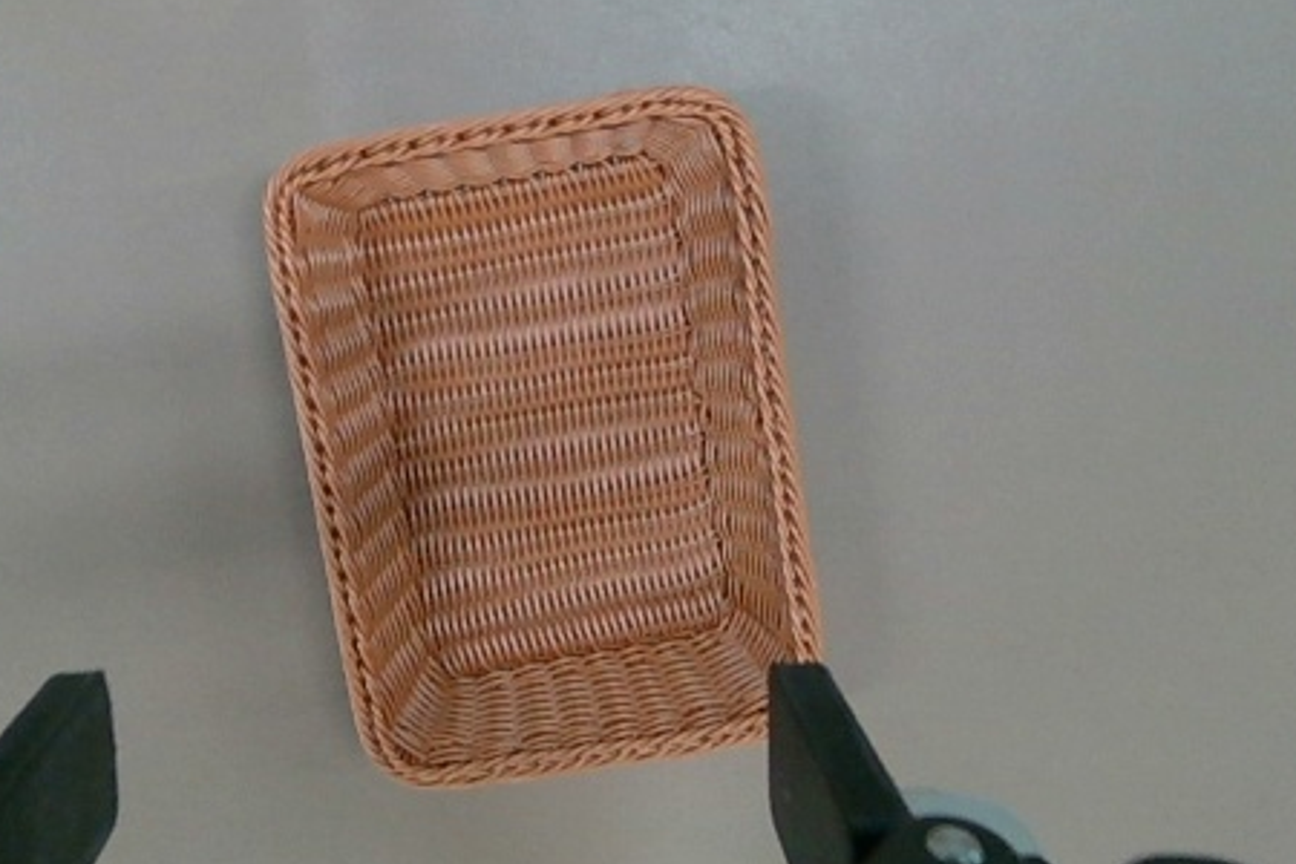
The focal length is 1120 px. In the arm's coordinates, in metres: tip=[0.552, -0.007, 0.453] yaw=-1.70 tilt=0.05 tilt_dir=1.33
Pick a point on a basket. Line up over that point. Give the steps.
Basket: at (525, 298)
Spot straight below the gripper: (530, 300)
Offset right in the image ≈ -0.002 m
Offset up in the image ≈ 0.002 m
Image right, in the arm's axes = (cos(yaw), sin(yaw)) = (cos(-1.70), sin(-1.70)) = (-0.129, -0.992)
Image up, in the arm's axes = (-sin(yaw), cos(yaw)) = (0.992, -0.129)
Move = offset right × image right + offset up × image up = -0.002 × (-0.129, -0.992) + 0.002 × (0.992, -0.129) = (0.002, 0.002) m
Target = tip + move = (0.552, -0.007) + (0.002, 0.002) = (0.554, -0.005) m
Length of the move = √(0.002² + 0.002²) = 0.003 m
Already lined up (within 0.02 m)? 0.003 < 0.02, so yes
